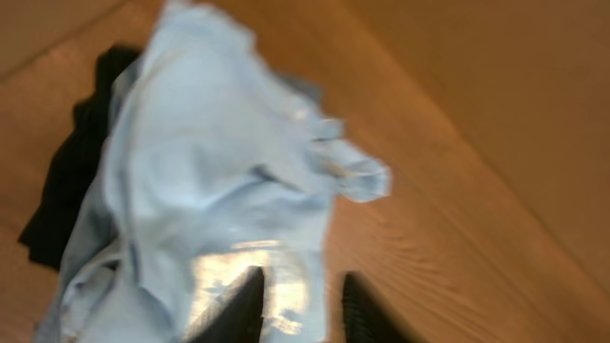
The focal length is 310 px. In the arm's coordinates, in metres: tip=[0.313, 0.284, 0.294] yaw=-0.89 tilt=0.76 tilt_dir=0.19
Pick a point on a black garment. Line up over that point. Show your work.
Black garment: at (72, 170)
Going straight down, the gripper lands at: (198, 244)
Gap right in the image ~ -0.133 m
Gap up in the image ~ 0.076 m
Image right, in the arm's axes = (cos(yaw), sin(yaw)) = (cos(-0.89), sin(-0.89)) = (0.629, -0.777)
Image up, in the arm's axes = (-sin(yaw), cos(yaw)) = (0.777, 0.629)
Move = gap right * image right + gap up * image up = -0.133 * (0.629, -0.777) + 0.076 * (0.777, 0.629) = (-0.025, 0.151) m
Target = tip + move = (0.313, 0.284) + (-0.025, 0.151) = (0.288, 0.435) m
Length of the move = sqrt((-0.025)**2 + 0.151**2) = 0.153 m
Lined up already (within 0.02 m)? 0.153 >= 0.02, so no
